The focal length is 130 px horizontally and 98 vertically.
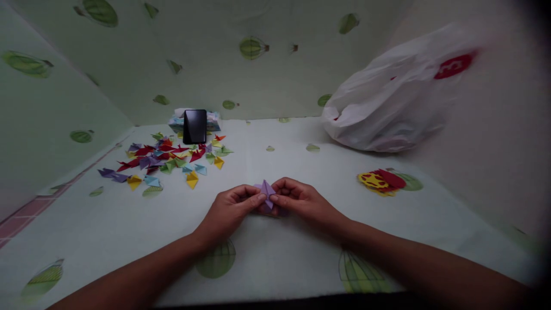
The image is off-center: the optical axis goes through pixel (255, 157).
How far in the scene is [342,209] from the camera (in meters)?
0.28

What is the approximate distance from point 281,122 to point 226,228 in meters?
0.53

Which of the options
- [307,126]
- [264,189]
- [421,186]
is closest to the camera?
[264,189]

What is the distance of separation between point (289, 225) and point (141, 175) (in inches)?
15.31

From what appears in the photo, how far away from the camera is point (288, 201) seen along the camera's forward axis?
20.7 centimetres

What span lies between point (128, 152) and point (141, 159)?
0.09 metres

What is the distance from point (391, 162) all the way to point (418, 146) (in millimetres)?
76

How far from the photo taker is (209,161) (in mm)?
394

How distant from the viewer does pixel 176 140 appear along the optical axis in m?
0.49

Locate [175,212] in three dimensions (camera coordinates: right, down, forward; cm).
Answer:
(-16.0, 14.7, 26.9)

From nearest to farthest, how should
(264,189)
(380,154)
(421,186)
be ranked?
1. (264,189)
2. (421,186)
3. (380,154)

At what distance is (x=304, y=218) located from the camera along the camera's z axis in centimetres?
19.0

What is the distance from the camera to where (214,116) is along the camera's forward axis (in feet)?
1.64

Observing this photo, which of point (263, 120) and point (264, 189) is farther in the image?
point (263, 120)

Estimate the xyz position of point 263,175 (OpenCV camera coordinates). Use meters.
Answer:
(0.023, 0.062, 0.351)

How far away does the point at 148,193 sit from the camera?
317 millimetres

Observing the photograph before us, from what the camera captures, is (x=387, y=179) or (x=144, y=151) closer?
(x=387, y=179)

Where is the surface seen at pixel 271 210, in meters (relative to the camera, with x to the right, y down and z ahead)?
(0.029, 0.120, 0.230)

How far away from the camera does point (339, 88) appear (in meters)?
0.37

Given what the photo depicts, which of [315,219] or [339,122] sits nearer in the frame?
[315,219]

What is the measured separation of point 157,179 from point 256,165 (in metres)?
0.26

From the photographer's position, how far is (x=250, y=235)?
239 millimetres

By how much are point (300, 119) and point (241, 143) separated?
0.32m
